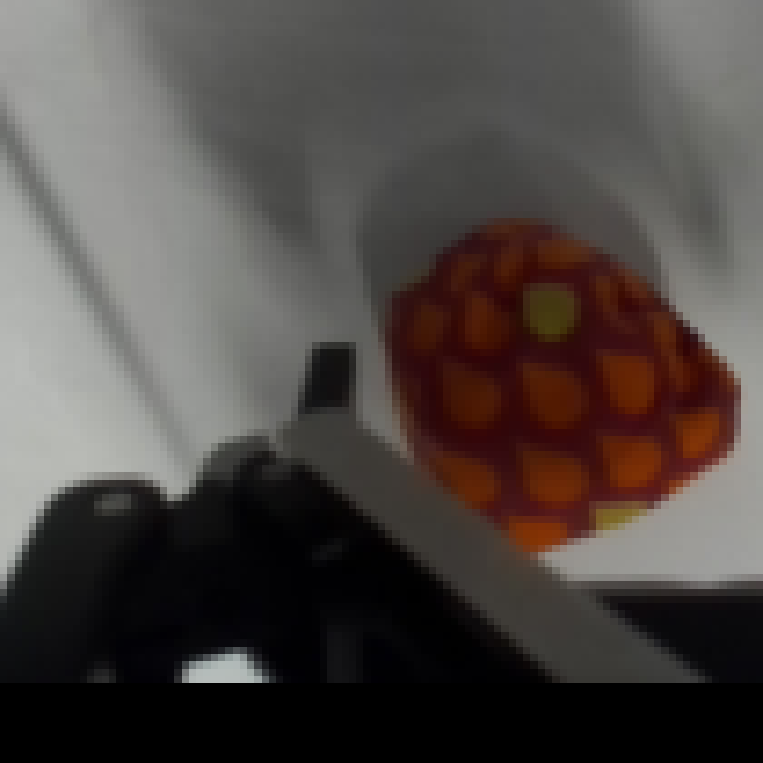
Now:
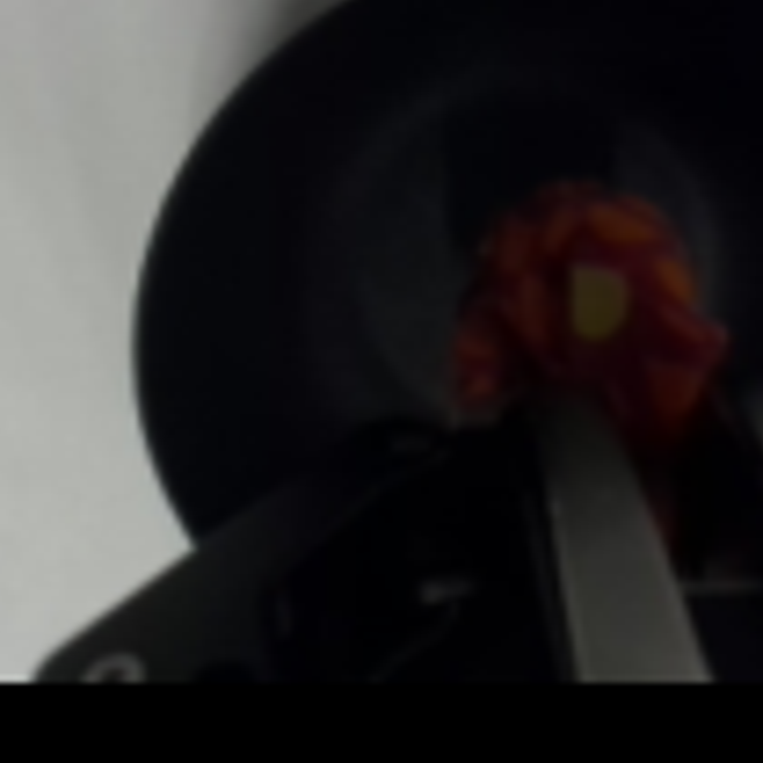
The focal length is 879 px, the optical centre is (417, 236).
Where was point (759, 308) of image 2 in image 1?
out of view
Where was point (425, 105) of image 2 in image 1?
out of view
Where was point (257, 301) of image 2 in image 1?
out of view
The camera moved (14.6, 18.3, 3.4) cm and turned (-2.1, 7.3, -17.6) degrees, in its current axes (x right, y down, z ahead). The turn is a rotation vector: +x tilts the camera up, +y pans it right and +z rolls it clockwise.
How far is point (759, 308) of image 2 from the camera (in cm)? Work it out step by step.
Same point in image 1: out of view, so can't triangulate
Estimated depth: about 22.7 cm
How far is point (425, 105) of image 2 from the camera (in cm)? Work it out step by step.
Same point in image 1: out of view, so can't triangulate
Estimated depth: about 20.8 cm
